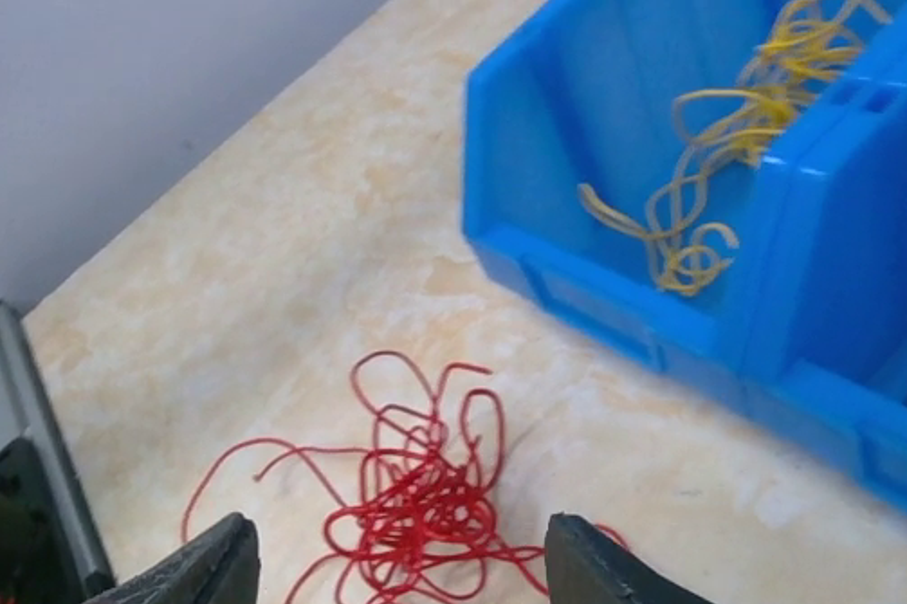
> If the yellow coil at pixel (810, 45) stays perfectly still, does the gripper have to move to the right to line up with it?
yes
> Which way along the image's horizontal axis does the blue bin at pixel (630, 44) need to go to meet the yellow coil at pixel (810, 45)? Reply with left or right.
right
